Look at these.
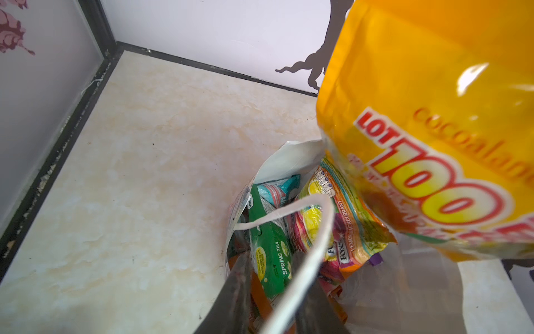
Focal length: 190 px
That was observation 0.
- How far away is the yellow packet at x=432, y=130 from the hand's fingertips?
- 3.6 in
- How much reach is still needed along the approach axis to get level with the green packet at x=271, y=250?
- 3.1 in
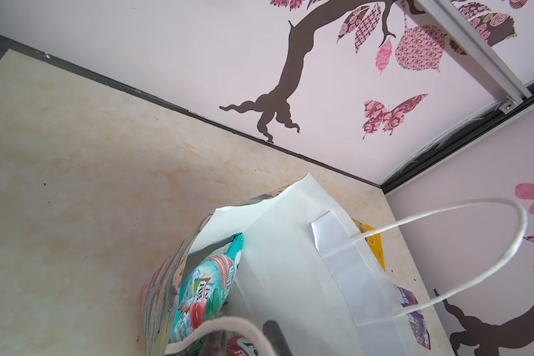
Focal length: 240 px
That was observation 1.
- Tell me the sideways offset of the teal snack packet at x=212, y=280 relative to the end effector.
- Left: 1.3 in
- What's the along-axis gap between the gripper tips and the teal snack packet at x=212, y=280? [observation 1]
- 5.9 in
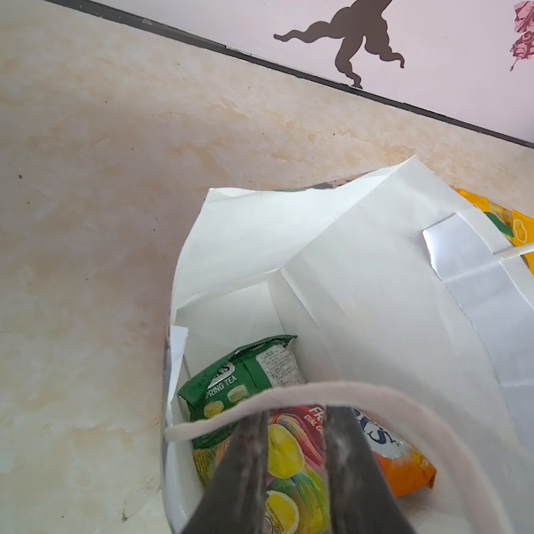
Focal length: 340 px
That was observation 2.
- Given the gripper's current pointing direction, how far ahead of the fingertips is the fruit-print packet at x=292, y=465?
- 3.2 in
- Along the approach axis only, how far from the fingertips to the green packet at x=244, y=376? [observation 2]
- 6.5 in
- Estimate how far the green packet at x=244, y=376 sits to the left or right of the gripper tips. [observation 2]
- Left: 1.7 in
